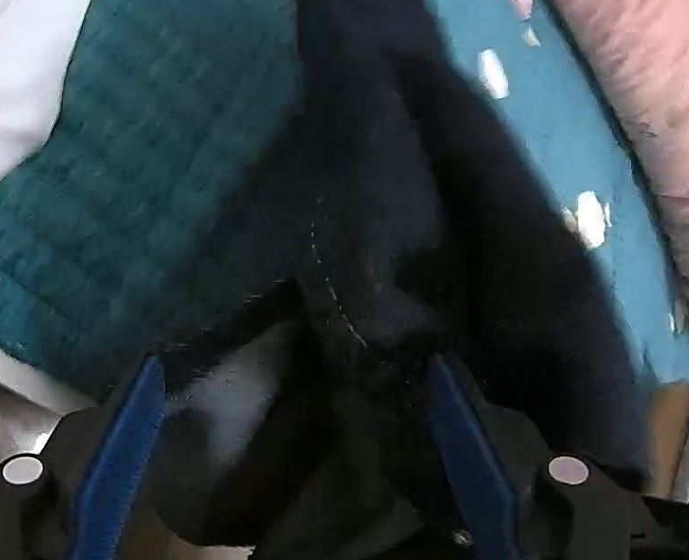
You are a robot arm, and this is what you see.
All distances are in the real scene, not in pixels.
Operator: how far away is the spot at 124,144 from the spot at 594,473
Don't use digits.
Robot: seven inches
Operator: Give an estimate of the distance between the spot at 530,146 and the spot at 223,225. Don't use digits.
Robot: fourteen inches
Operator: I want to know how far the spot at 660,92 is from the camera. Don't use digits.
Robot: twenty-three inches
Operator: quick check: the spot at 235,222 or the spot at 594,473 closer to cam?
Robot: the spot at 594,473
Operator: Checking: how far is the spot at 124,144 from my camera right now? Don't use digits.
Robot: seven inches
